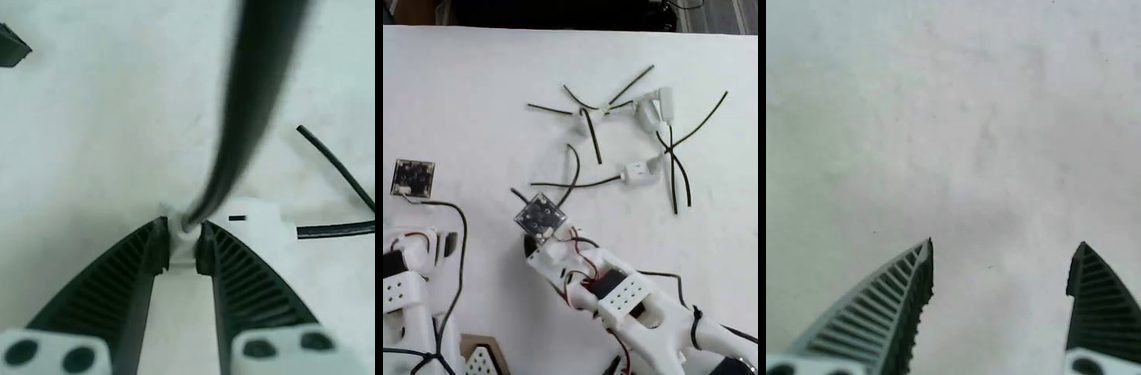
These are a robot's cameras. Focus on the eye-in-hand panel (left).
Distance between the spot at pixel column 316, row 271 and the white plug at column 256, row 222 please
(in meters) Reply in plain English.
Close to 0.04 m.

Is it more than 0.4 m from the camera to the white plug at column 256, row 222?
no

how far is the spot at pixel column 371, row 213 from the spot at pixel column 260, row 177 in real life
(in meters) Reply in plain English.
Somewhere around 0.06 m.

Find the depth of the spot at pixel column 161, row 33. (in meters) Reply in plain English.
The depth is 0.19 m.

what is distance of the spot at pixel column 113, row 81 to the camera
(in meters) Reply in plain English.
Close to 0.18 m.

